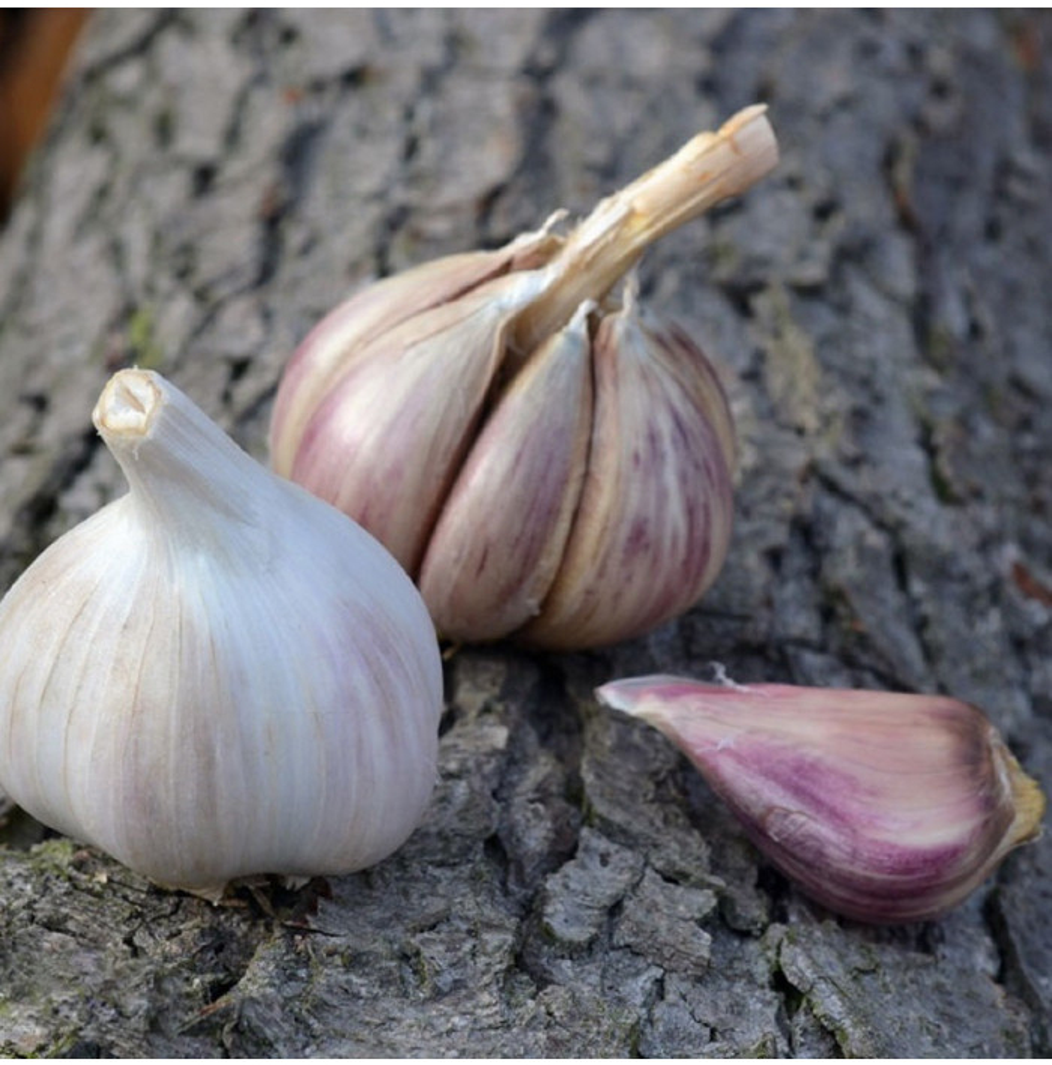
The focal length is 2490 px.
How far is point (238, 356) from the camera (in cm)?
31.9
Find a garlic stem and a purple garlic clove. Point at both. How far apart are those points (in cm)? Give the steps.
Garlic stem: pixel (648, 218), depth ≈ 25.4 cm
Purple garlic clove: pixel (852, 787), depth ≈ 24.0 cm
Offset across the image ≈ 6.0 cm
Depth offset = 25.4 − 24.0 = 1.4 cm
Total distance = √(offset across the image² + depth offset²) = √(6.0² + 1.4²) = 6.2 cm
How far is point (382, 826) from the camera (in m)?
0.226
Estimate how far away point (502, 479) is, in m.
0.251
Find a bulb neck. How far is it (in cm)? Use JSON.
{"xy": [176, 458], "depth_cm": 21.5}
